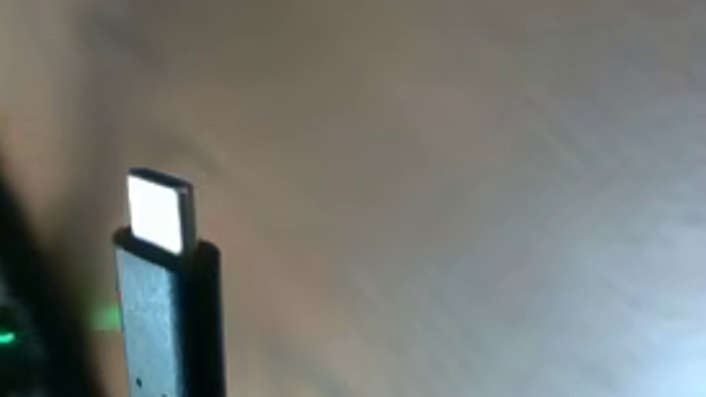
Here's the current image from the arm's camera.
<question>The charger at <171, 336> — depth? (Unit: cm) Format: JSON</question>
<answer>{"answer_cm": 8.2}</answer>
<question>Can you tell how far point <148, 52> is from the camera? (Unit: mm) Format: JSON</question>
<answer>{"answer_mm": 338}</answer>
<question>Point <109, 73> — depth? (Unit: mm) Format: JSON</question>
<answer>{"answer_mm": 371}</answer>
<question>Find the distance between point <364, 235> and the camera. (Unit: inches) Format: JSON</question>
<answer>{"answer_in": 9.8}</answer>
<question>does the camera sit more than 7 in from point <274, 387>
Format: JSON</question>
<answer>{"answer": true}</answer>
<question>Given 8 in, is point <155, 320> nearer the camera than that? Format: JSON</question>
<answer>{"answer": true}</answer>
